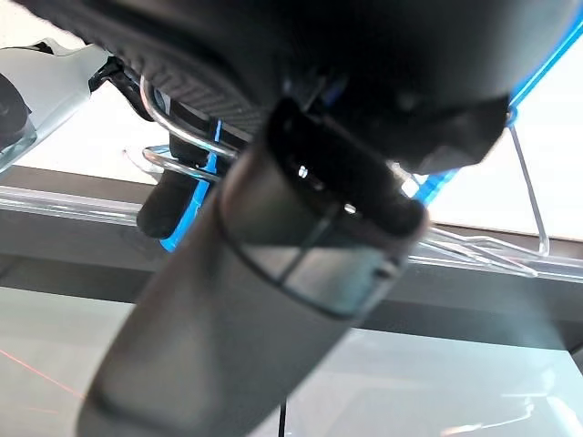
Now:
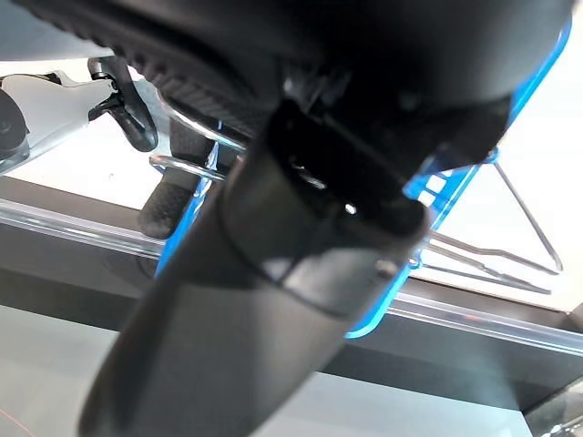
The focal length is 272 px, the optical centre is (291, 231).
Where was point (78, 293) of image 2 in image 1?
[113, 273]
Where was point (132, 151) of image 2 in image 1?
[140, 122]
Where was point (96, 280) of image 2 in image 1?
[127, 259]
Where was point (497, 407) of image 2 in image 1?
[542, 348]
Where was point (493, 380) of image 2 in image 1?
[539, 322]
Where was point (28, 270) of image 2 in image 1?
[62, 257]
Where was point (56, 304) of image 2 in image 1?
[95, 286]
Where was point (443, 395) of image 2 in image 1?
[484, 341]
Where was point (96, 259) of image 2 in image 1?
[123, 239]
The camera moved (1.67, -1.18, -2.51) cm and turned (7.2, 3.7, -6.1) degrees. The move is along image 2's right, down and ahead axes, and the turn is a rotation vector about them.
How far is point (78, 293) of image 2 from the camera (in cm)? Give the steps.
Same point in image 1: (113, 273)
Lens distortion: small
With the camera's turn undone = (113, 273) rotated by (-7.2, -3.7, 6.1) degrees = (76, 290)
Disparity in y = 290 − 293 = -3 px, too small to triangulate
Depth ≈ 57.0 cm
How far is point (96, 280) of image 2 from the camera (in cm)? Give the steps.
Same point in image 1: (127, 259)
Lens distortion: small
With the camera's turn undone = (127, 259) rotated by (-7.2, -3.7, 6.1) degrees = (95, 276)
Disparity in y = 276 − 280 = -4 px, too small to triangulate
Depth ≈ 54.7 cm
